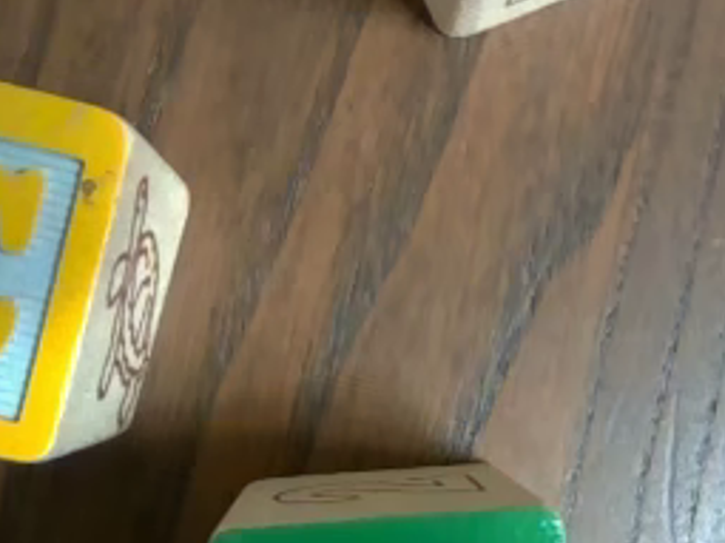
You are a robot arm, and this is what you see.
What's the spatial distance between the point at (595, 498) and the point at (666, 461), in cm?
1.0cm

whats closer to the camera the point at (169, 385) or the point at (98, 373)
the point at (98, 373)

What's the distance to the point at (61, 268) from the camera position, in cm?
7.7cm

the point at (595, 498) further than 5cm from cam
yes

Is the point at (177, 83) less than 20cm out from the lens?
yes

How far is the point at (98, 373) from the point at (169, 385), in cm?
2.3cm

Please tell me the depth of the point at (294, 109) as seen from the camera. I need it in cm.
11.0cm

